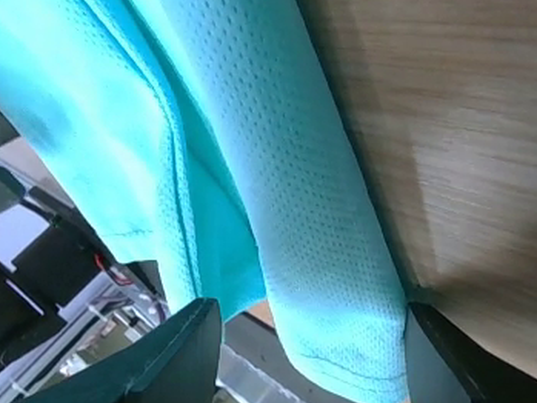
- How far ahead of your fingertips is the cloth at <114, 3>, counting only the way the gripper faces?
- 1.2 inches
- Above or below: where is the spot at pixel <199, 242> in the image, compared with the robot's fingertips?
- above
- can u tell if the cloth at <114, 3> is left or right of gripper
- left
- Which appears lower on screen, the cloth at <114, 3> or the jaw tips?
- the jaw tips
